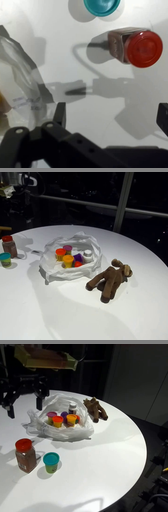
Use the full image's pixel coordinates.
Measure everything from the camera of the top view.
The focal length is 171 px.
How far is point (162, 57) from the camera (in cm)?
31.9
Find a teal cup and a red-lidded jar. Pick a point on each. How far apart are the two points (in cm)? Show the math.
Teal cup: at (102, 6), depth ~ 23.2 cm
Red-lidded jar: at (143, 48), depth ~ 20.0 cm
Gap in the image plane ~ 7.7 cm
Depth gap = 23.2 - 20.0 = 3.2 cm
Total distance = sqrt(gap in the image plane**2 + depth gap**2) = sqrt(7.7**2 + 3.2**2) = 8.3 cm
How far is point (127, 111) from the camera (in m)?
0.35
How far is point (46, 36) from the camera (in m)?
0.29
